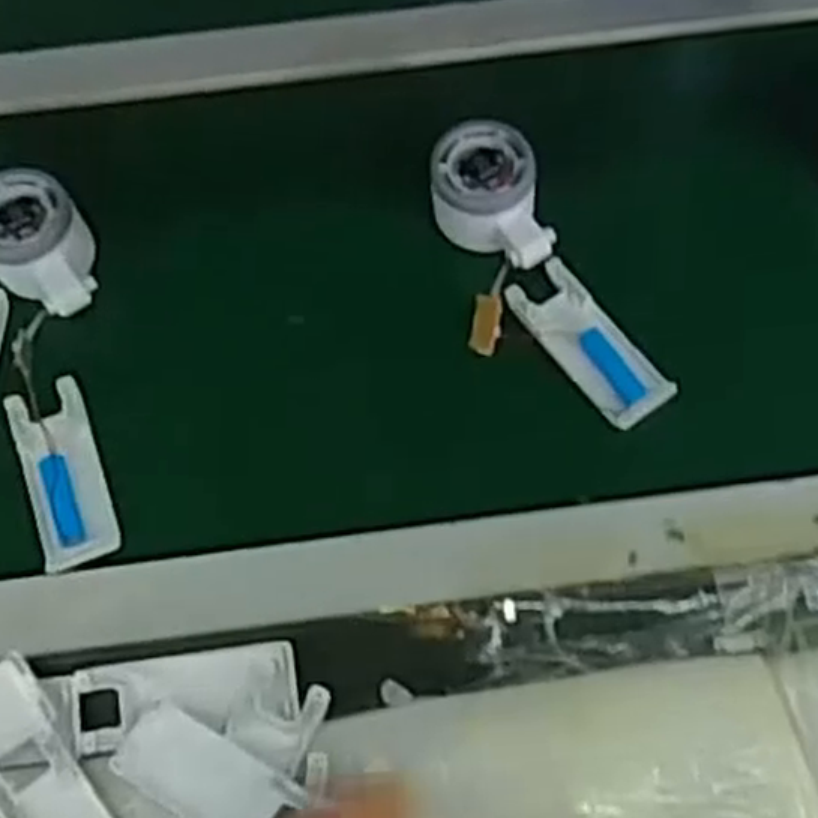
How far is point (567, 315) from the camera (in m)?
0.598
